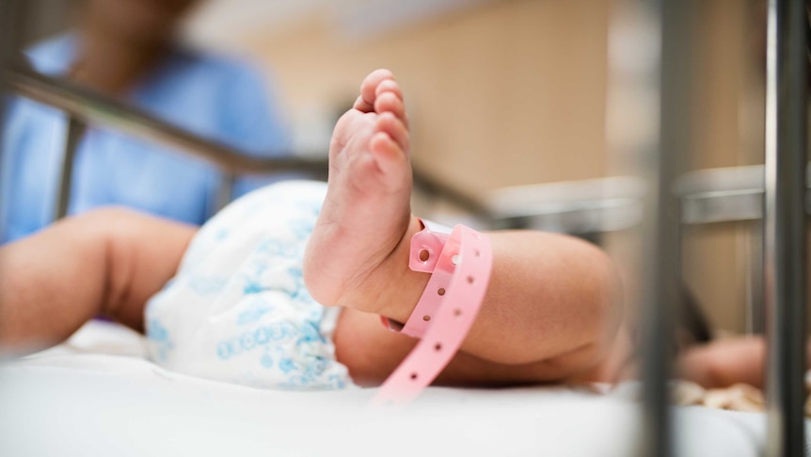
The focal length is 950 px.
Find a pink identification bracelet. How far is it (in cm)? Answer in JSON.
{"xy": [439, 308], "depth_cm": 32.0}
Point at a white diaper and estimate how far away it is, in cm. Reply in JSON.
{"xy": [249, 298], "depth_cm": 37.9}
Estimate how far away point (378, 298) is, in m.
0.334
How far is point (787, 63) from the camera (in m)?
0.316
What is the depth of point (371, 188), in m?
0.307
